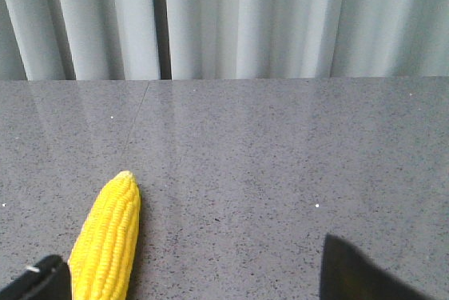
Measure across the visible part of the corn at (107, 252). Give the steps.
Real size ≈ 4.9 cm
Edges: (74, 246), (134, 257)
Size in pixels = sqrt((134 - 74)^2 + (257 - 246)^2) = 61 px
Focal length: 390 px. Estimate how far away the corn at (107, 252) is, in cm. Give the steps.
Depth = focal length * real size / size in pixels = 390 * 4.9 / 61 = 31.3 cm
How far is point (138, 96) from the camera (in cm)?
64.1
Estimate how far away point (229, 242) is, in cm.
37.2
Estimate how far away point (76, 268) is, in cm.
29.7
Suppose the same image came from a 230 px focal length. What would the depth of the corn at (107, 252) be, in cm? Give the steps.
Depth = focal length * real size / size in pixels = 230 * 4.9 / 61 = 18.5 cm
